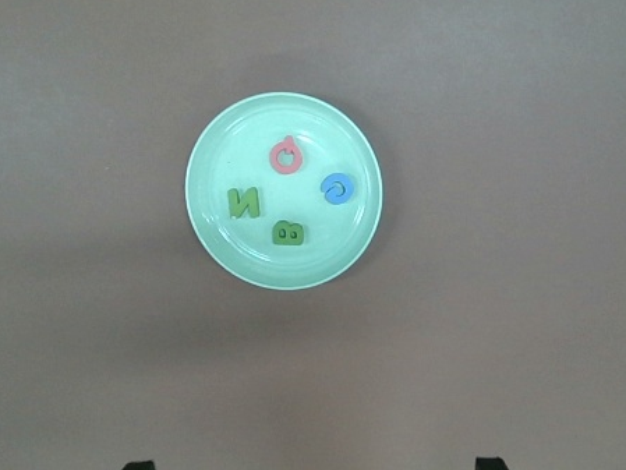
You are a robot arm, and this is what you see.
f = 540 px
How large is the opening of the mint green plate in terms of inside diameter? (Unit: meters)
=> about 0.18 meters
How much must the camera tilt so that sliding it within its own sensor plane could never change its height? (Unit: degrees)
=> about 12°
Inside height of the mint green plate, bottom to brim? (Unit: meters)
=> about 0.02 meters
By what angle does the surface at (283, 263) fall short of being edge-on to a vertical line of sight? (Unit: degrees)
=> about 69°
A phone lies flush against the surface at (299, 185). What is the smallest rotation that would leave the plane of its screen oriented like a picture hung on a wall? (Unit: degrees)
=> about 90°
